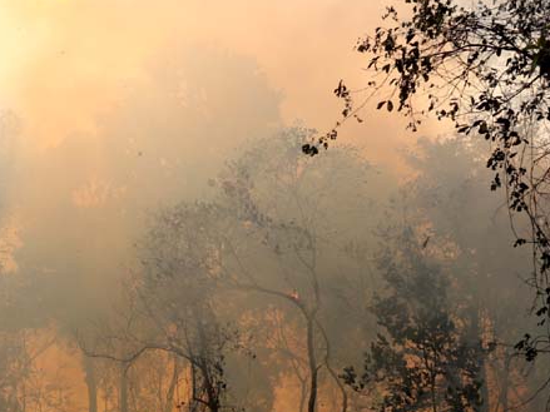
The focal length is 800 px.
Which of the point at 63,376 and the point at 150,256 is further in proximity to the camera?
the point at 63,376

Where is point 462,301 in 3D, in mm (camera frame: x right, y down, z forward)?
(5561, 2859, 24315)

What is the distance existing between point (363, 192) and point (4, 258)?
1364cm

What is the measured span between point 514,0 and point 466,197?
19251mm

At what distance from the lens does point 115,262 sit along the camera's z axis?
30.0 m

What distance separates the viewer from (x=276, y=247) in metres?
23.3

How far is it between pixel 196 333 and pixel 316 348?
5910 mm

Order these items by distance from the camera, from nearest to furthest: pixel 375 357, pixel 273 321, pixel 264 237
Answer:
pixel 375 357
pixel 264 237
pixel 273 321

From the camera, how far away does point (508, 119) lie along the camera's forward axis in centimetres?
680

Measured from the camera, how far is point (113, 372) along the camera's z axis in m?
32.4

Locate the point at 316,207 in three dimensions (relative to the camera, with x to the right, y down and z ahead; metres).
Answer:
(1.30, 0.05, 25.91)

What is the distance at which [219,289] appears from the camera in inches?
998

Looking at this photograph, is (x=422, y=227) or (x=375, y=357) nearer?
(x=375, y=357)

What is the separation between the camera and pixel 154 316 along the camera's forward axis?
25324mm

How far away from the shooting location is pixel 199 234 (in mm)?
24362

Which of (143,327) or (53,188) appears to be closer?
(143,327)

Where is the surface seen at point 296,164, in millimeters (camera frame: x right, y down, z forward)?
(641, -1285, 25352)

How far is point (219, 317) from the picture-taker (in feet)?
88.9

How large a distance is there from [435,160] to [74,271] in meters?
14.3

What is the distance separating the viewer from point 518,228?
27371 mm

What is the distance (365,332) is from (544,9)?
61.0 feet

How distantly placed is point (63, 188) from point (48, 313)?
5.57m

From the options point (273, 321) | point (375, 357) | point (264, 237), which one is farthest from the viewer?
point (273, 321)
